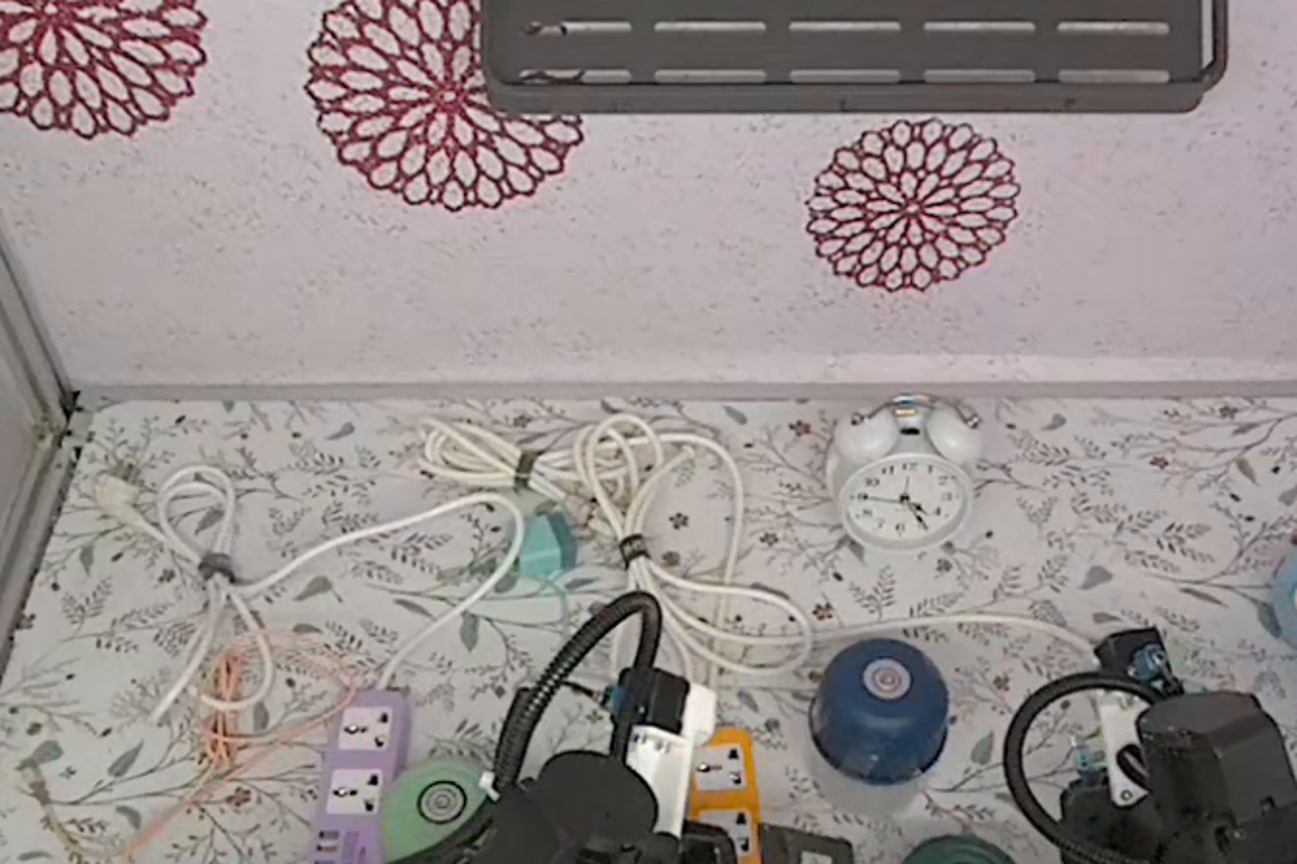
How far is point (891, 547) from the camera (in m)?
1.122
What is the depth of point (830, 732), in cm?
93.3
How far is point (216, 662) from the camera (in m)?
1.036
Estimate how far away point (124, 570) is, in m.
1.126
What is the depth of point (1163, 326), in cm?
124.3
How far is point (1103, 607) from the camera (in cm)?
110.4
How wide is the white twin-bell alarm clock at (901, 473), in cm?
11.5
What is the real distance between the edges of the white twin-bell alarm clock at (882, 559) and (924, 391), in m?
0.136
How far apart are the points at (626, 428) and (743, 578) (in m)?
0.161
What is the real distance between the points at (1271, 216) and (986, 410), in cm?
27.2
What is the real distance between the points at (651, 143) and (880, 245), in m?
0.215
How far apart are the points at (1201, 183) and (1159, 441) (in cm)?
21.7
